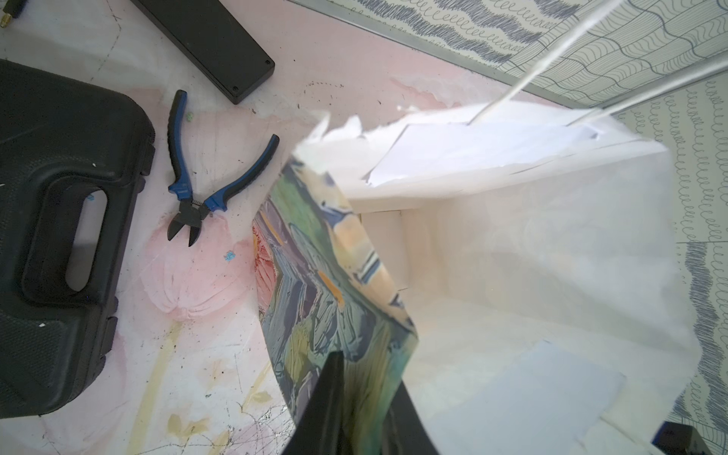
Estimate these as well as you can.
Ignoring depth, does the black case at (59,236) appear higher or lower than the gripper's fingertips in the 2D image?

The black case at (59,236) is higher in the 2D image.

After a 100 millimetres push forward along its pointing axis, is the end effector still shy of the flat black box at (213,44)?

Yes.

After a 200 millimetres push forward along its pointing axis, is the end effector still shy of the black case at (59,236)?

No.

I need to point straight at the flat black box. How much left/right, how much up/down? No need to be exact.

Move the gripper 160 millimetres to the left and 125 millimetres up.

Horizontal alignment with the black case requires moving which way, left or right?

The answer is left.

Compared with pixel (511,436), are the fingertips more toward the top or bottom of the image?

The fingertips are closer to the top edge than pixel (511,436).

